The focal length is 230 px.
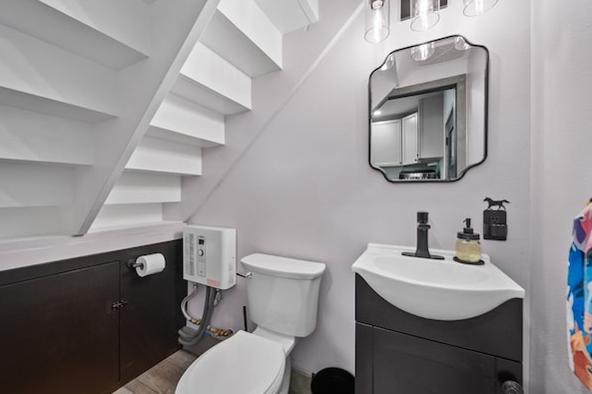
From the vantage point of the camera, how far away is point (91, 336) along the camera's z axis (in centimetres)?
134

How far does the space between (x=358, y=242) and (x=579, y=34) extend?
3.49ft

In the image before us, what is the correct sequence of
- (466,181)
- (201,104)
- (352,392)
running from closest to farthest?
(466,181) → (352,392) → (201,104)

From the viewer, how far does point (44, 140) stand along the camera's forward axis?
3.51 ft

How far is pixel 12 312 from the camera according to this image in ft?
3.59

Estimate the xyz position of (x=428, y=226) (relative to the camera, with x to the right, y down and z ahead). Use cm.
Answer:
(59, 13, 102)

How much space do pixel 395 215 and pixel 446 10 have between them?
97 cm

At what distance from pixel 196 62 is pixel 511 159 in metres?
1.54

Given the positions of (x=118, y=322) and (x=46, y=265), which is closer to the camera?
(x=46, y=265)

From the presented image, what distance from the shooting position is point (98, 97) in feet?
3.38

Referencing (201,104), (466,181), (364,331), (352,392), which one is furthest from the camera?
(201,104)

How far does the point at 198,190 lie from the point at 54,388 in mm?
1297

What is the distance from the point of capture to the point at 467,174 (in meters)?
1.03

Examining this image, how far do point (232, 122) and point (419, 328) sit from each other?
1592mm

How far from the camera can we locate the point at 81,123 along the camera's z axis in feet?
3.84

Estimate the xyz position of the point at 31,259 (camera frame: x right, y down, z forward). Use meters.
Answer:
(-1.27, 0.30, 1.15)

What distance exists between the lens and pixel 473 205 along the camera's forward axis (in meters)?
1.03

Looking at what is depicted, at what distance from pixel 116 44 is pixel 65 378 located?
1.65 m

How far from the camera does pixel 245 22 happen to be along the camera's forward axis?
46.8 inches

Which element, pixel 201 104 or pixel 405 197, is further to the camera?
pixel 201 104

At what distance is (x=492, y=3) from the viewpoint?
3.12 feet

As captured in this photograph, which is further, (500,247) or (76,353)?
(76,353)

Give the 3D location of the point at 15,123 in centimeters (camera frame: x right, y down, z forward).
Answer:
(-115, -30, 100)
